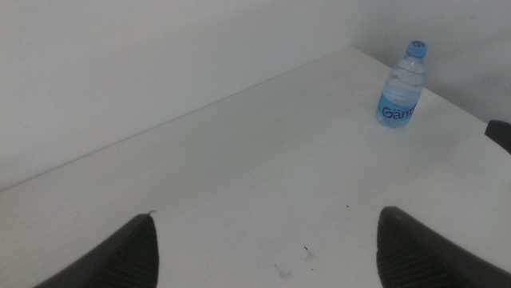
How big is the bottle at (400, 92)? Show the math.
Physical span ≈ 16.2 cm
Edge pixels: (388, 126), (421, 41)
Span in the image = √((421 − 388)² + (126 − 41)²) = 91 px
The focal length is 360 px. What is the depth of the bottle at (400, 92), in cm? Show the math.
Depth = focal length × physical span ÷ span in the image = 360 × 16.2 ÷ 91 = 64.1 cm
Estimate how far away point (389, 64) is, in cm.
103.1
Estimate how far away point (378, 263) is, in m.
0.119
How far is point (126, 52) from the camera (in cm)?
57.4
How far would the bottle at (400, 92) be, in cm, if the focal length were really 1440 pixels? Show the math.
Depth = focal length × physical span ÷ span in the image = 1440 × 16.2 ÷ 91 = 256.4 cm
